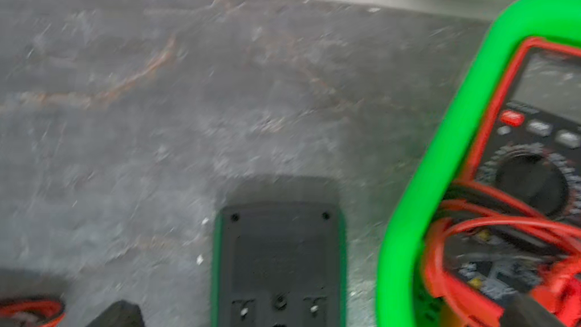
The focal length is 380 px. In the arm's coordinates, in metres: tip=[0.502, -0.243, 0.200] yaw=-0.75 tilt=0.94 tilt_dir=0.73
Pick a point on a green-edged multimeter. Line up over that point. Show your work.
Green-edged multimeter: at (280, 303)
Spot straight below the gripper: (292, 318)
Gap right in the image ≈ -0.008 m
Gap up in the image ≈ 0.007 m
Image right, in the arm's axes = (cos(yaw), sin(yaw)) = (cos(-0.75), sin(-0.75)) = (0.732, -0.682)
Image up, in the arm's axes = (-sin(yaw), cos(yaw)) = (0.682, 0.732)
Move = gap right × image right + gap up × image up = -0.008 × (0.732, -0.682) + 0.007 × (0.682, 0.732) = (-0.001, 0.011) m
New position = tip + move = (0.502, -0.243) + (-0.001, 0.011) = (0.501, -0.232) m
Length of the move = √((-0.001)² + 0.011²) = 0.011 m
Already lined up (within 0.02 m)? 0.011 < 0.02, so yes
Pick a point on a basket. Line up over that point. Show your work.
Basket: at (399, 254)
Spot straight below the gripper: (292, 318)
Gap right in the image ≈ 0.048 m
Gap up in the image ≈ 0.027 m
Image right, in the arm's axes = (cos(yaw), sin(yaw)) = (cos(-0.75), sin(-0.75)) = (0.732, -0.682)
Image up, in the arm's axes = (-sin(yaw), cos(yaw)) = (0.682, 0.732)
Move = gap right × image right + gap up × image up = 0.048 × (0.732, -0.682) + 0.027 × (0.682, 0.732) = (0.054, -0.013) m
New position = tip + move = (0.502, -0.243) + (0.054, -0.013) = (0.556, -0.256) m
Length of the move = √(0.054² + (-0.013)²) = 0.056 m
Already lined up (within 0.02 m)? 0.056 ≥ 0.02, so no
